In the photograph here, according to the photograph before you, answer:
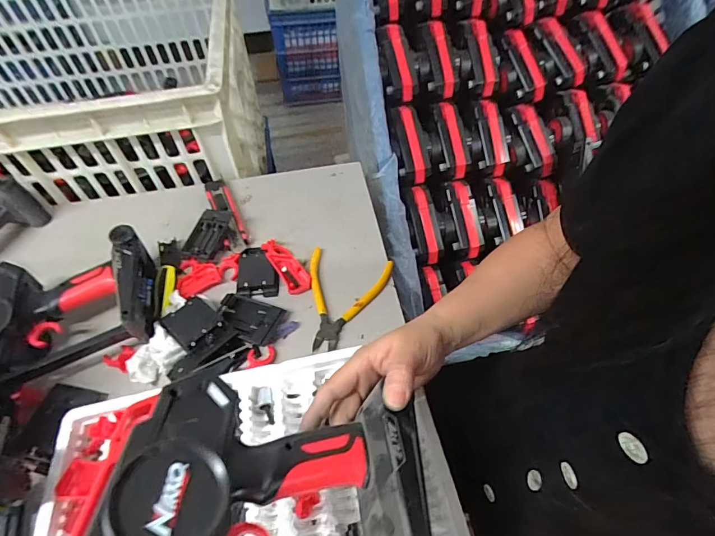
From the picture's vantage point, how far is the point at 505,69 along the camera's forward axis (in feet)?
2.447

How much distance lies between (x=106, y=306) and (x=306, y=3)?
159.2 cm

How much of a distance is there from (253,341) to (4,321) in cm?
25.7

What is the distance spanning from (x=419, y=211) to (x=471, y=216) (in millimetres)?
101

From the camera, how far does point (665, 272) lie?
11.36 inches

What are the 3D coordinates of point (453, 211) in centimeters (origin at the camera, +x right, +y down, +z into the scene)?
(17.6, -10.5, 73.8)

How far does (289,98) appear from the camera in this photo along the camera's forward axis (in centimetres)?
194.9

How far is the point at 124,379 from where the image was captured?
0.452 m

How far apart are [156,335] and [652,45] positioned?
980mm

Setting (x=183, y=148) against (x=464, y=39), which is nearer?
(x=183, y=148)

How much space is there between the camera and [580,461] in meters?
0.345

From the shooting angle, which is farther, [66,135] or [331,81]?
[331,81]

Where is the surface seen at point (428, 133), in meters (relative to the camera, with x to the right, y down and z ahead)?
(0.130, -0.247, 0.740)

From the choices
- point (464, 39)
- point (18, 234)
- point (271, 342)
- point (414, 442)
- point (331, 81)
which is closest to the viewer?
point (414, 442)

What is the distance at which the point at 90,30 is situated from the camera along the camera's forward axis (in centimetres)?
98.5

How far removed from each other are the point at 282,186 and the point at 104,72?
781 mm

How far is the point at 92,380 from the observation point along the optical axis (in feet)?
1.486

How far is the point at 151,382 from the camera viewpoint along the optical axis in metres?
0.448

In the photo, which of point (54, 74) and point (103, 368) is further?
point (54, 74)

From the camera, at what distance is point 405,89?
73.0 centimetres

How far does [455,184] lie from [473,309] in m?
0.417

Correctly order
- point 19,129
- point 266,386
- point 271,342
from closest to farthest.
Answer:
point 266,386
point 271,342
point 19,129

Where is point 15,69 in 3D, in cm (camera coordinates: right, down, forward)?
(-86.7, -50.4, 102.3)
